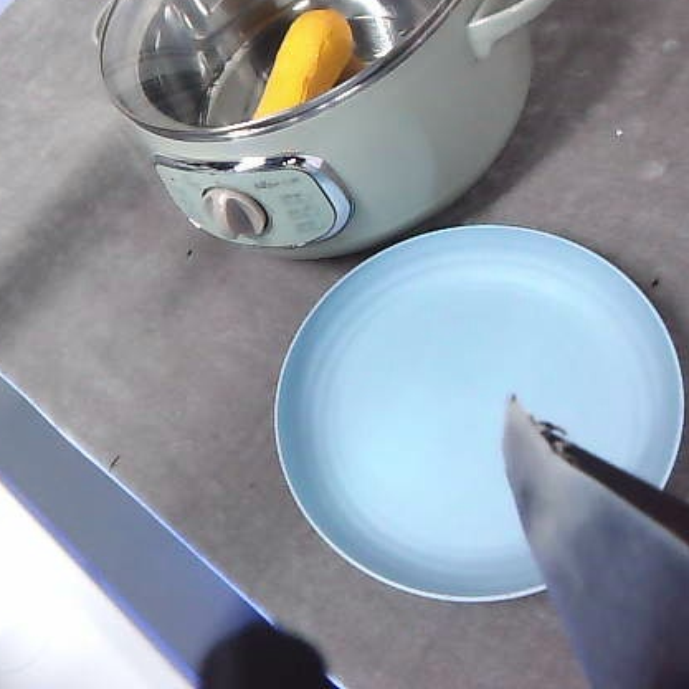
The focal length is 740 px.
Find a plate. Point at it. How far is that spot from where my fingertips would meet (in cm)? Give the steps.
Where the fingertips would meet: at (252, 433), depth ≈ 13.4 cm
Plate: at (465, 318), depth ≈ 41.6 cm
Ahead = object depth - fingertip depth = 41.6 - 13.4 = 28.2 cm
Right of the fingertips ≈ 11.9 cm
Down from the fingertips ≈ -1.0 cm
Total distance = √(ahead² + right² + down²) = √(28.2² + 11.9² + (-1.0)²) = 30.6 cm
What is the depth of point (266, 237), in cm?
42.9
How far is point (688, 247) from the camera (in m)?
0.389
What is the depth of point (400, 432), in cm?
39.9
